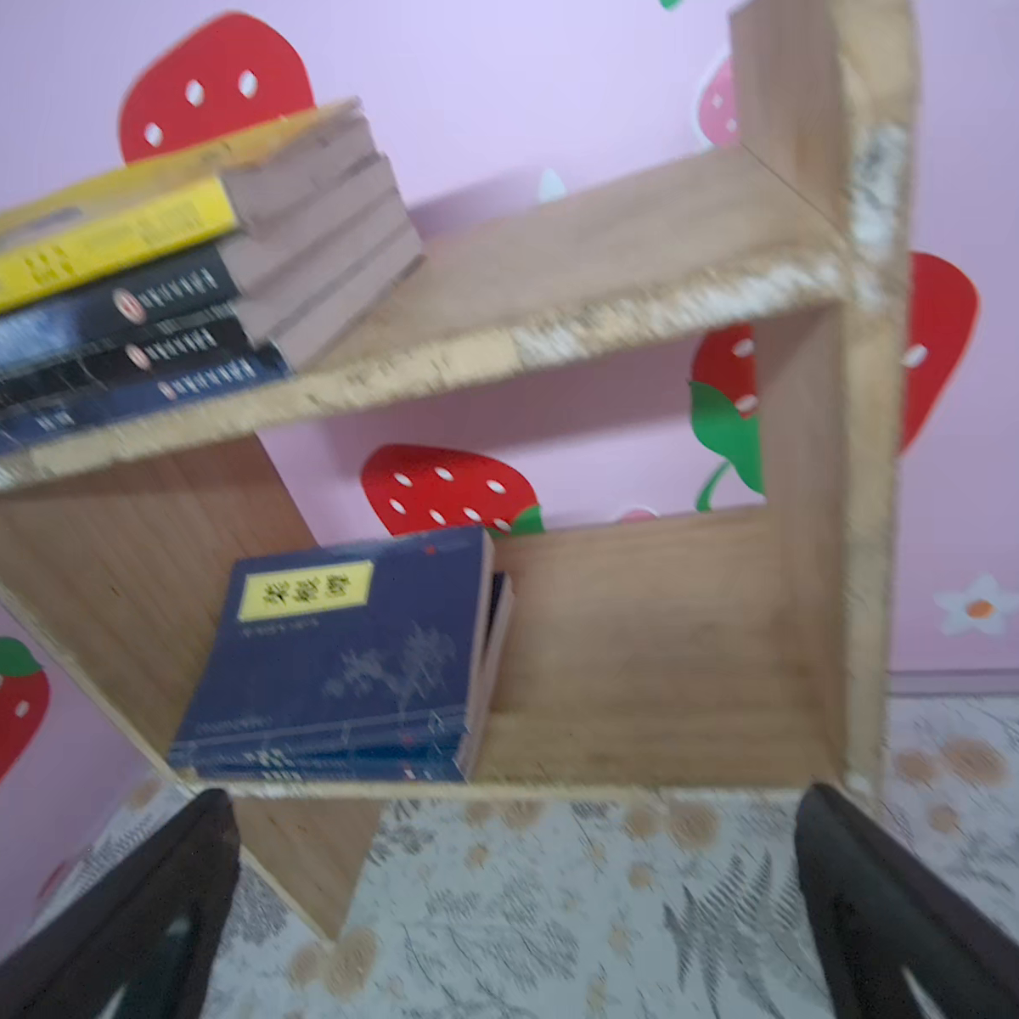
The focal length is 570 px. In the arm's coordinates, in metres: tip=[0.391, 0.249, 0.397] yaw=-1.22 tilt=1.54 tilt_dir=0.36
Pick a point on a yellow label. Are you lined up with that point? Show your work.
Yellow label: pixel (290, 592)
Where the gripper would land if it went straight down: below the picture
Error right in the picture ~ -0.189 m
Error up in the picture ~ 0.248 m
Picture right, in the arm's axes = (cos(yaw), sin(yaw)) = (cos(-1.22), sin(-1.22)) = (0.344, -0.939)
Picture up, in the arm's axes = (-sin(yaw), cos(yaw)) = (0.939, 0.344)
Move = error right * picture right + error up * picture up = -0.189 * (0.344, -0.939) + 0.248 * (0.939, 0.344) = (0.168, 0.263) m
Target = tip + move = (0.391, 0.249) + (0.168, 0.263) = (0.559, 0.512) m
Distance to move = sqrt(0.168**2 + 0.263**2) = 0.312 m
Lined up (within 0.02 m)? 0.312 >= 0.02, so no
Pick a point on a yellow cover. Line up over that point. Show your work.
Yellow cover: pixel (154, 206)
Where the gripper would land if it went straight down: below the picture
Error right in the picture ~ -0.076 m
Error up in the picture ~ 0.118 m
Picture right, in the arm's axes = (cos(yaw), sin(yaw)) = (cos(-1.22), sin(-1.22)) = (0.344, -0.939)
Picture up, in the arm's axes = (-sin(yaw), cos(yaw)) = (0.939, 0.344)
Move = error right * picture right + error up * picture up = -0.076 * (0.344, -0.939) + 0.118 * (0.939, 0.344) = (0.085, 0.112) m
Target = tip + move = (0.391, 0.249) + (0.085, 0.112) = (0.476, 0.361) m
Distance to move = sqrt(0.085**2 + 0.112**2) = 0.141 m
Lined up before the move (within 0.02 m)? 0.141 >= 0.02, so no
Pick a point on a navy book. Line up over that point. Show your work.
Navy book: pixel (352, 627)
Where the gripper would land if it went straight down: below the picture
Error right in the picture ~ -0.141 m
Error up in the picture ~ 0.214 m
Picture right, in the arm's axes = (cos(yaw), sin(yaw)) = (cos(-1.22), sin(-1.22)) = (0.344, -0.939)
Picture up, in the arm's axes = (-sin(yaw), cos(yaw)) = (0.939, 0.344)
Move = error right * picture right + error up * picture up = -0.141 * (0.344, -0.939) + 0.214 * (0.939, 0.344) = (0.152, 0.206) m
Target = tip + move = (0.391, 0.249) + (0.152, 0.206) = (0.543, 0.455) m
Distance to move = sqrt(0.152**2 + 0.206**2) = 0.256 m
Lined up before the move (within 0.02 m)? 0.256 >= 0.02, so no
